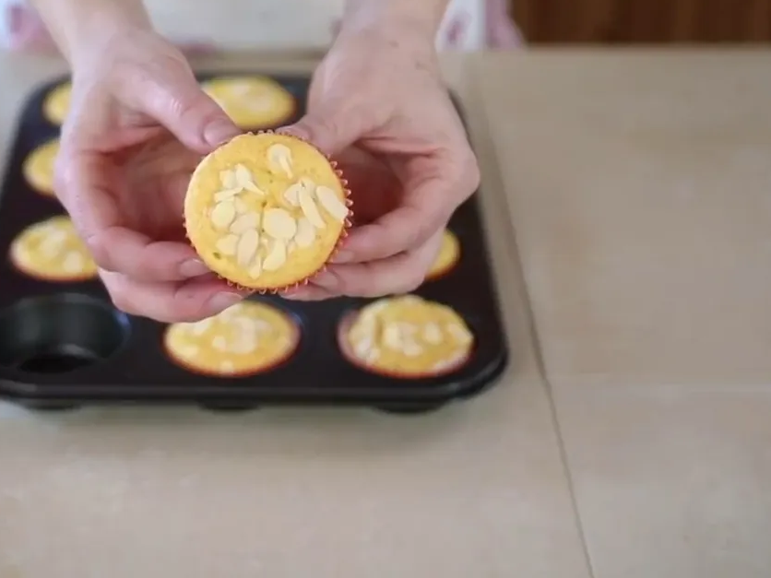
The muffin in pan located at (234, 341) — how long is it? Approximately 64 millimeters.
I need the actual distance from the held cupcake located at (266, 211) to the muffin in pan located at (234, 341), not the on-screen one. Somewhere around 111 millimeters.
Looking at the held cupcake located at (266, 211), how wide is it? 71 millimeters wide.
